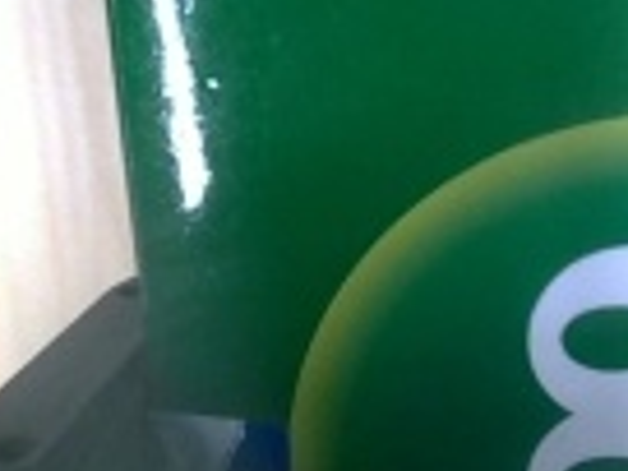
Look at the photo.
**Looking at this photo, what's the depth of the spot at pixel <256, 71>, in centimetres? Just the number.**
7.4

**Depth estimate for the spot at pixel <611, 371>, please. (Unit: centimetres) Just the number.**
7.2

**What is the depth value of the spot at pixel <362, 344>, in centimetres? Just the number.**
7.7

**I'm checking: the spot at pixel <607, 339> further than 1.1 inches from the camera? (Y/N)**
Y

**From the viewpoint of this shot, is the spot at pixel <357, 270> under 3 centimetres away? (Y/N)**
N

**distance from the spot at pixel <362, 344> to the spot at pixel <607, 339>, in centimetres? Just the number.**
1.8

